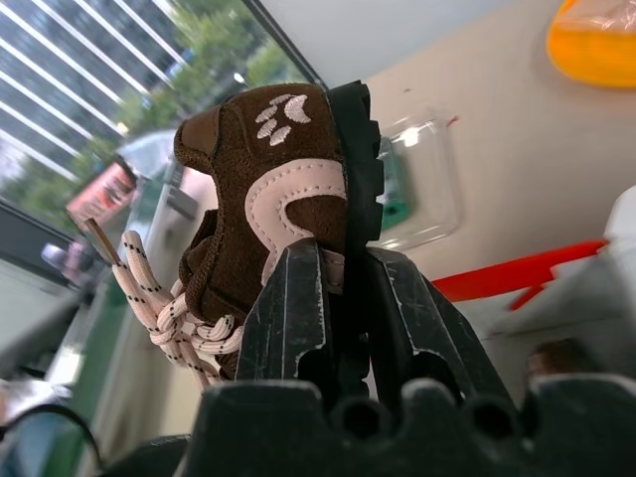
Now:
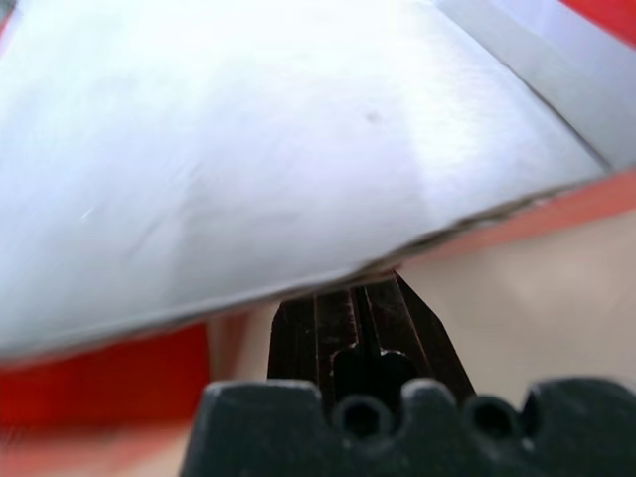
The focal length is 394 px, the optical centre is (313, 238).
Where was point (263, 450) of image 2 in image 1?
on the gripper
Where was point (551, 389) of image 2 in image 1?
on the gripper
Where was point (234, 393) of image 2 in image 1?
on the gripper
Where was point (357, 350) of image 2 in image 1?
on the gripper
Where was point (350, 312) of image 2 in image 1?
on the gripper
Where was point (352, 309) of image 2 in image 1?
on the gripper
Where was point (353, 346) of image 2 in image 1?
on the gripper
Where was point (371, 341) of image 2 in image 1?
on the gripper
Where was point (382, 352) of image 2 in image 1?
on the gripper
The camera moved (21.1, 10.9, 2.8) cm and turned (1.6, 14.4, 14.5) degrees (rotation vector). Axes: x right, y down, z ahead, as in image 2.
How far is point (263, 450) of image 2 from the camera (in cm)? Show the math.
Match in image 1: it moves with the camera, so can't triangulate
Depth ≈ 4.9 cm
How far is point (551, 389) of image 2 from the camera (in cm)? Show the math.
Match in image 1: it moves with the camera, so can't triangulate
Depth ≈ 5.6 cm
